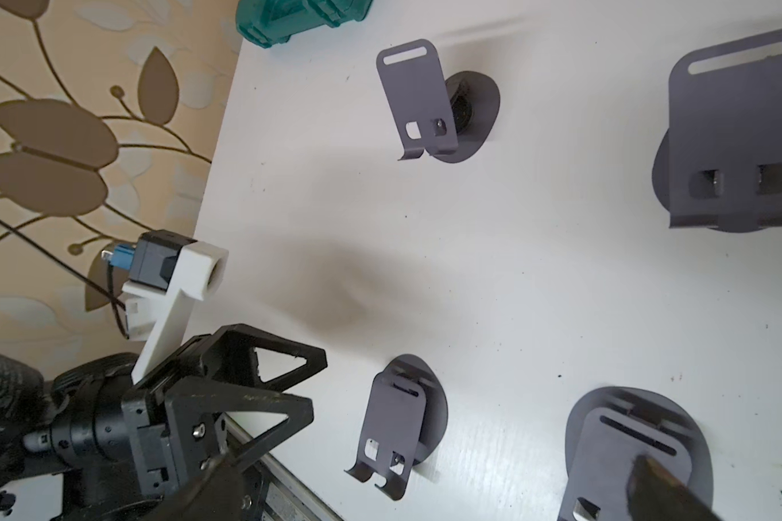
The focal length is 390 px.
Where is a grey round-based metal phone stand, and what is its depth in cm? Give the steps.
Position in the image: (405, 423)
Endpoints: (364, 416), (441, 438)
Size in pixels = √((441 − 364)² + (438 − 416)²) = 80 px
True size ≈ 7.0 cm
Depth = focal length × true size ÷ size in pixels = 390 × 7.0 ÷ 80 = 34.1 cm
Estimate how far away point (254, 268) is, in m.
0.526
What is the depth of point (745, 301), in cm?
22.3
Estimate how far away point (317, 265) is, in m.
0.448
